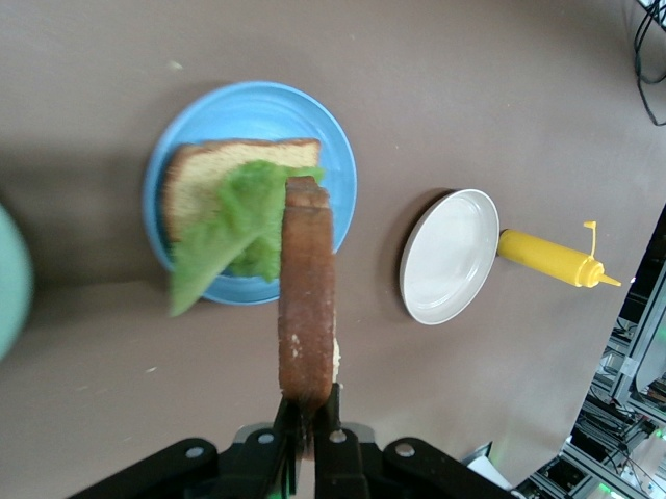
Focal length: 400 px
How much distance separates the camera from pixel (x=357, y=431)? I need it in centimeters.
13cm
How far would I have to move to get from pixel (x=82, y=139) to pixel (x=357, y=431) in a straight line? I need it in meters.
0.28m
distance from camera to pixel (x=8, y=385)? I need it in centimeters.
31cm
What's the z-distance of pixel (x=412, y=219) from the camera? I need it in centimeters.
53cm
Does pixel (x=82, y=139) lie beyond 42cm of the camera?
No
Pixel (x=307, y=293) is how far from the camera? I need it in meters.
0.12m
